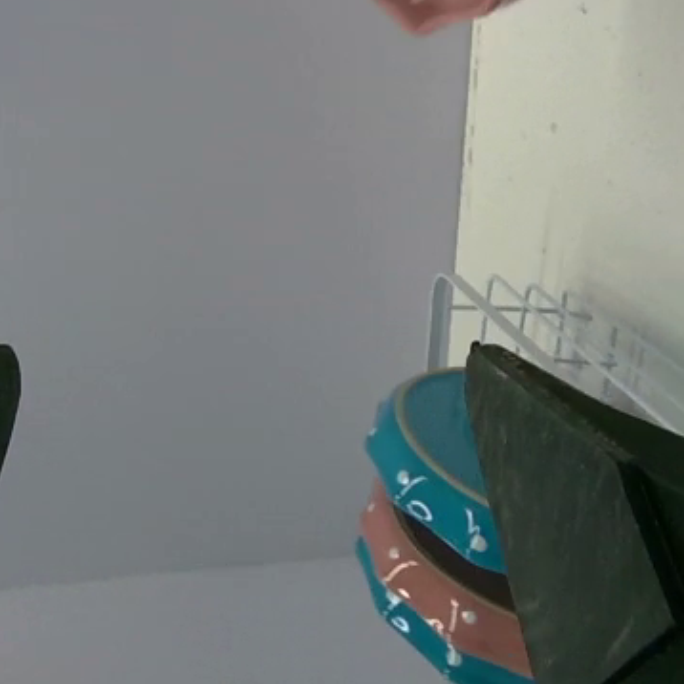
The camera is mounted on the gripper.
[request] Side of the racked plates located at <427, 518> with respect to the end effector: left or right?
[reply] Right
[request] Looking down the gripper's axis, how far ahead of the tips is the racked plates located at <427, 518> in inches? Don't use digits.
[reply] Two inches
